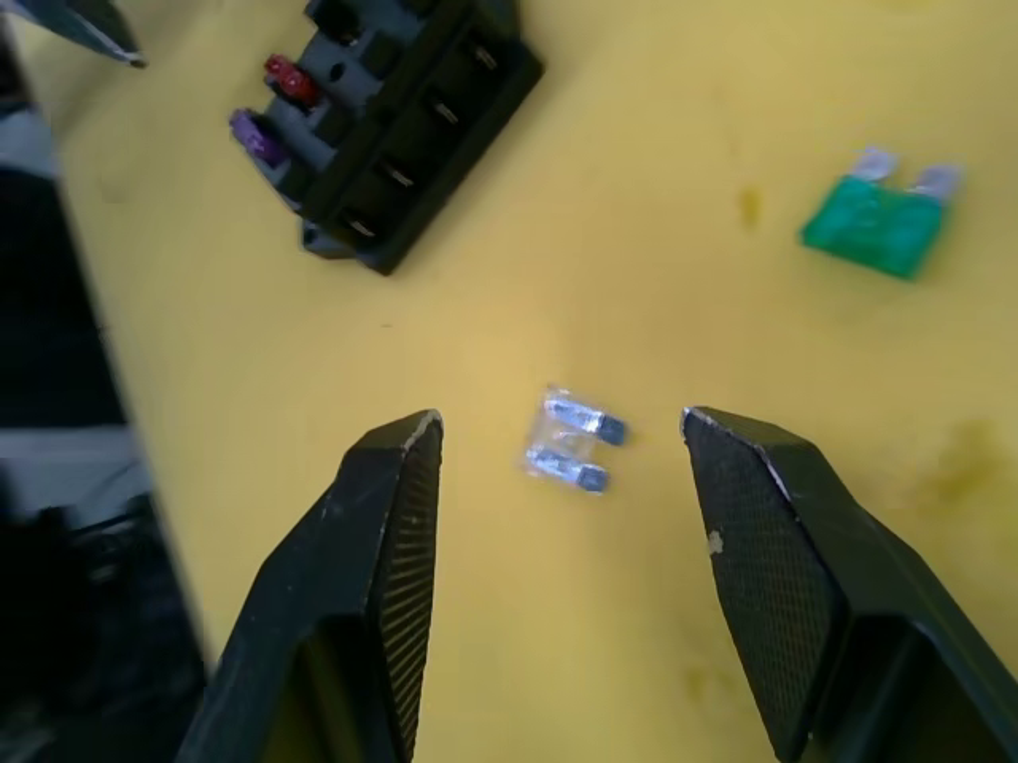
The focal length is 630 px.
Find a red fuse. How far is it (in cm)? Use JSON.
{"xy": [291, 78], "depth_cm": 14.4}
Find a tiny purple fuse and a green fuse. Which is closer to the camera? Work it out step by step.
Tiny purple fuse: at (252, 135), depth ≈ 14.9 cm
Green fuse: at (885, 229), depth ≈ 10.0 cm
Depths: 10.0 < 14.9
Closer: green fuse
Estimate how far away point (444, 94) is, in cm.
14.8
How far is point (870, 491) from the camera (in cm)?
9.0
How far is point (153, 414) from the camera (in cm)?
20.2
